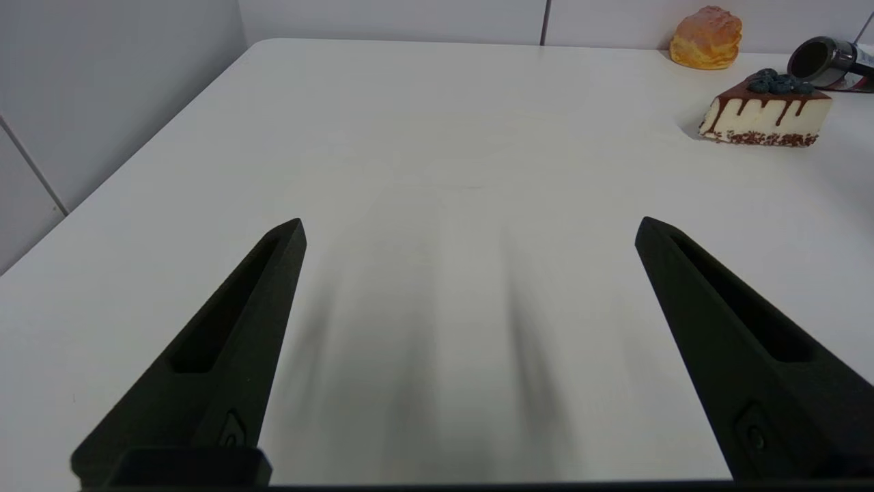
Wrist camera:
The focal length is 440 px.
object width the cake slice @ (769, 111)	3.6in
